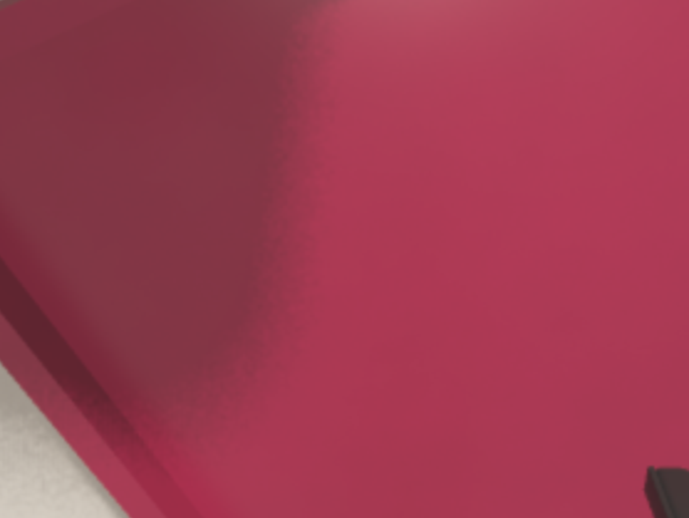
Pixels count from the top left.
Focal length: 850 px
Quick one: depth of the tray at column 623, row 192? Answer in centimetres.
14.6 cm.

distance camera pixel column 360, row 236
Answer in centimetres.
15.1 cm.

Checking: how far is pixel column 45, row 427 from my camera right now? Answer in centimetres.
18.1 cm.

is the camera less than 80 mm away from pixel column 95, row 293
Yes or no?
No.

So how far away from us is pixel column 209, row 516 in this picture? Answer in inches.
7.6 in.

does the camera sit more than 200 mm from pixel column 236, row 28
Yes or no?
No.

